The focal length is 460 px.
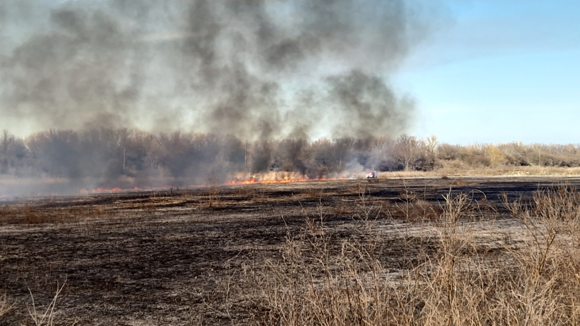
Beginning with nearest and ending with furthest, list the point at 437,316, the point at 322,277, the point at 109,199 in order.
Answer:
the point at 437,316, the point at 322,277, the point at 109,199

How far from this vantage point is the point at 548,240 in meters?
5.97

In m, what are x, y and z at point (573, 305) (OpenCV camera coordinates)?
(3.57, 1.79, 5.80)

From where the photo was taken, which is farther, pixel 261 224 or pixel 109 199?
pixel 109 199

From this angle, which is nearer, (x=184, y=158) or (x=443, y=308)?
(x=443, y=308)

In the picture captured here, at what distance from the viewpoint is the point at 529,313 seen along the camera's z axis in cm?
505

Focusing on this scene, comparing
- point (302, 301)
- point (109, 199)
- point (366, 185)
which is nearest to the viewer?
point (302, 301)

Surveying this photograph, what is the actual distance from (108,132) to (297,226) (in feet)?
158

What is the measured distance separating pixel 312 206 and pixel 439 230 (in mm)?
21769

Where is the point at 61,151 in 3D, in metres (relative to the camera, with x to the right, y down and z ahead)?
(-27.91, -1.44, 55.68)

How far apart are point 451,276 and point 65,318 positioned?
695cm

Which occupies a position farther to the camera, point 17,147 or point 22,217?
point 17,147

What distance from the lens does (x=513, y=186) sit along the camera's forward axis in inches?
1729

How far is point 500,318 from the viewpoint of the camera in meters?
5.41

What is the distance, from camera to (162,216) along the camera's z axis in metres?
24.4

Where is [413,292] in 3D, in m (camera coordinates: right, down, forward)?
(1.94, 2.05, 7.26)

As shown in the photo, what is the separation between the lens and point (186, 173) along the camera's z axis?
64445mm

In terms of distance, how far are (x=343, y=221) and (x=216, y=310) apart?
41.0 ft

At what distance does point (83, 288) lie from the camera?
33.9 ft

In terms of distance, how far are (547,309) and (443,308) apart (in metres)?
1.25

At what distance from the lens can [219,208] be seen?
2801 centimetres

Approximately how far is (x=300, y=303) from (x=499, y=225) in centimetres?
1181

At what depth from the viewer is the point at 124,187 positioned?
53.7m
